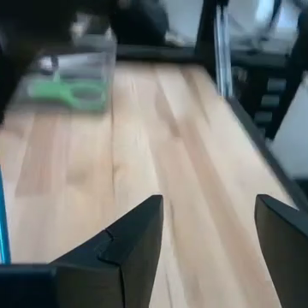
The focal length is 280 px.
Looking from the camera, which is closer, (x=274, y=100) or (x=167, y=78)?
(x=167, y=78)

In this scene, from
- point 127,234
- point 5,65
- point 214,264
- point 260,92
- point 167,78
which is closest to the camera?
point 127,234

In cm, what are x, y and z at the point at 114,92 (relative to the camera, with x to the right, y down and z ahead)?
(-5.8, -9.2, 42.5)

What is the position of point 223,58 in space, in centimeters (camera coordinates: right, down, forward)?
(12.2, -16.8, 47.4)

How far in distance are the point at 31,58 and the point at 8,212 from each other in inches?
5.78

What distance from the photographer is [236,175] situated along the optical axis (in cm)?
31.3

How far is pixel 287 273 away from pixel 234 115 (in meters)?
0.362

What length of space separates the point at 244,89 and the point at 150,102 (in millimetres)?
269

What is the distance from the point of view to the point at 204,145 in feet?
1.146

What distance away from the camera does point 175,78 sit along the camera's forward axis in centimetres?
48.8

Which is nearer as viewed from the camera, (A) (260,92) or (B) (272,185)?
(B) (272,185)

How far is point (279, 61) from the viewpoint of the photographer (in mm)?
563

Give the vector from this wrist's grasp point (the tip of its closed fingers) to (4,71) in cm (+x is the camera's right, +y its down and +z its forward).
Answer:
(-10.7, -6.7, 6.0)

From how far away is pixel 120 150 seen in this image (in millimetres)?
328

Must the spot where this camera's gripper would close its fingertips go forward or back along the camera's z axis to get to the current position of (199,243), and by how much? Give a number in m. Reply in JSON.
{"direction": "forward", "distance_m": 0.135}

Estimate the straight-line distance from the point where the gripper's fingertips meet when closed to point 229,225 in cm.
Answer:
16.7

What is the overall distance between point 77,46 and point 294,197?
29.8 cm

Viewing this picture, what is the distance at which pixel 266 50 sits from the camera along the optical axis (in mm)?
586

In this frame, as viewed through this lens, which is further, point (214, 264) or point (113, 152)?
point (113, 152)

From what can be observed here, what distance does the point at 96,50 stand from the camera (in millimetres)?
332

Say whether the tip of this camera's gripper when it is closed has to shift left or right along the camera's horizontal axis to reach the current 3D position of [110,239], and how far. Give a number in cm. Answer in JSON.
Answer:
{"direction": "left", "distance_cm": 3.3}

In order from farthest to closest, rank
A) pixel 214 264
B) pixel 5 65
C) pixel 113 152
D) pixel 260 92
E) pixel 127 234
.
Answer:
pixel 260 92
pixel 113 152
pixel 214 264
pixel 5 65
pixel 127 234

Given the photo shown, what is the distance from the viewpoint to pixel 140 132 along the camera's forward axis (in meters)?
0.356

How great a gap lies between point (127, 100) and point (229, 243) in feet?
0.835

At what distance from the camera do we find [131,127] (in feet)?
1.187

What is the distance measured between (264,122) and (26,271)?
67.6cm

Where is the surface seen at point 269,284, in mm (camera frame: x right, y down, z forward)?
(95, 108, 217)
